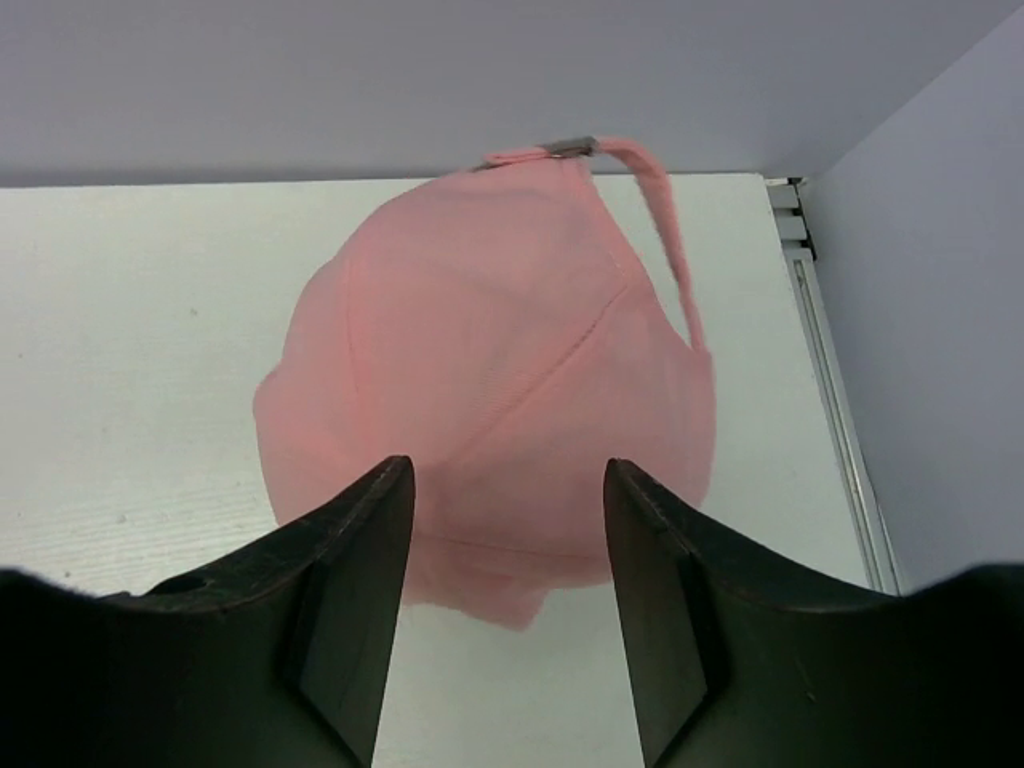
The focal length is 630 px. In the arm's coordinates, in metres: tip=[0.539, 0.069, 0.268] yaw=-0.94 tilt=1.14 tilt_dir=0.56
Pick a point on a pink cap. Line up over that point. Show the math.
Pink cap: pixel (485, 336)
Going straight down, the gripper lands at: (487, 468)
Gap right in the picture ≈ -0.002 m
Gap up in the picture ≈ 0.035 m
Picture right, in the arm's axes = (cos(yaw), sin(yaw)) = (cos(-0.94), sin(-0.94)) = (0.590, -0.808)
Picture up, in the arm's axes = (-sin(yaw), cos(yaw)) = (0.808, 0.590)
Move = gap right * picture right + gap up * picture up = -0.002 * (0.590, -0.808) + 0.035 * (0.808, 0.590) = (0.027, 0.022) m
New position = tip + move = (0.539, 0.069) + (0.027, 0.022) = (0.566, 0.091) m
Length of the move = sqrt(0.027^2 + 0.022^2) = 0.035 m
Lined up before the move (within 0.02 m)? 0.035 >= 0.02, so no
